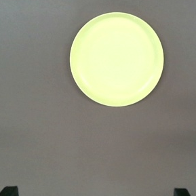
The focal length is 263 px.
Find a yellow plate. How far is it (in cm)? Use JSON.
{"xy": [117, 59], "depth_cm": 53.0}
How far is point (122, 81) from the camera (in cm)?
53.9
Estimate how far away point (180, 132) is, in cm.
56.7
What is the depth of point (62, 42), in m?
0.530
